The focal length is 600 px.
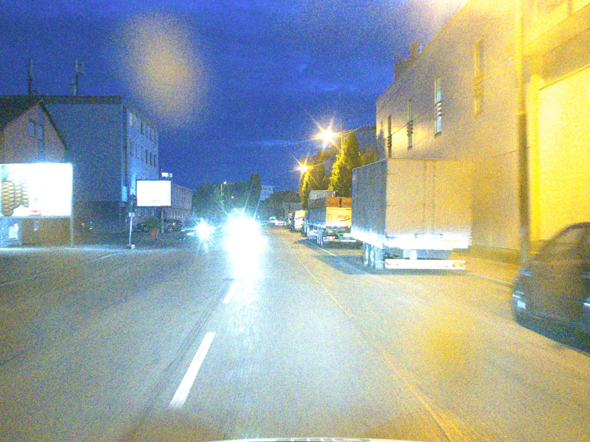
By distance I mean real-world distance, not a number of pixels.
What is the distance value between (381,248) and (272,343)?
1220 centimetres

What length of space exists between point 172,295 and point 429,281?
651 centimetres

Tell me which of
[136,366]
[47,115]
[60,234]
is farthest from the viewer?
[47,115]

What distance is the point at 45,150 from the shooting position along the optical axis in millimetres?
50329

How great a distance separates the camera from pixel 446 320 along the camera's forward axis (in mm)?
9207

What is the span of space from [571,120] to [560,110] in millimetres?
821

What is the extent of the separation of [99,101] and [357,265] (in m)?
46.4

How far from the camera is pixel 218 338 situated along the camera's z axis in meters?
7.60

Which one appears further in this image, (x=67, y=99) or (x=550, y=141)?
(x=67, y=99)

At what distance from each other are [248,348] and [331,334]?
4.66 feet

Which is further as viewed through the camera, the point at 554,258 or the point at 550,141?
the point at 550,141

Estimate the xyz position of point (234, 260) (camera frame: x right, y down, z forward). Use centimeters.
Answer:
(-235, 145, 2302)

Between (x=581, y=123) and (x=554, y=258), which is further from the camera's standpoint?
(x=581, y=123)

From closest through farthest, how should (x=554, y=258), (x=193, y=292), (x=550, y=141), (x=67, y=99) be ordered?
(x=554, y=258)
(x=193, y=292)
(x=550, y=141)
(x=67, y=99)

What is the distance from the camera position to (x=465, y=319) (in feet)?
30.8

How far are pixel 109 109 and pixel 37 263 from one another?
131 feet

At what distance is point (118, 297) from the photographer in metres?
12.1

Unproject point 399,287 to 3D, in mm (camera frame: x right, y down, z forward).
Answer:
(2378, 1439, 13510)

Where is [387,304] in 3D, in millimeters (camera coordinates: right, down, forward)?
(1688, 1452, 10850)

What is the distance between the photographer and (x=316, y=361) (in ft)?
21.2

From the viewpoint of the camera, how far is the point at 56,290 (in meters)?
14.2

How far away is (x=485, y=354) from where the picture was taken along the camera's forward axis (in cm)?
690

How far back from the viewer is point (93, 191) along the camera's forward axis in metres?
59.6
